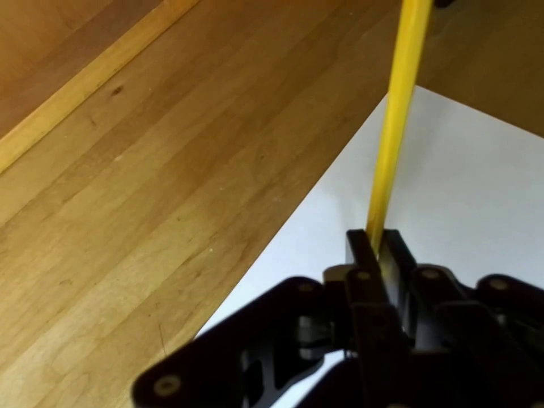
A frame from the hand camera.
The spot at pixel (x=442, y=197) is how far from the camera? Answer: 21.0 centimetres.
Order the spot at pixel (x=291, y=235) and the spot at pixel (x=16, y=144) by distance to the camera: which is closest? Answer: The spot at pixel (x=291, y=235).
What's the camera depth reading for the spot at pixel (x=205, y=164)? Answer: 26.5 centimetres.
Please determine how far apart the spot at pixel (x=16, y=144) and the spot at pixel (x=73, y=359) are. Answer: 16.3 centimetres.
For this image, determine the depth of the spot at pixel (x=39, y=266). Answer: 27.0 centimetres.
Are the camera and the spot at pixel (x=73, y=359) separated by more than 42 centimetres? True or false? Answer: False.
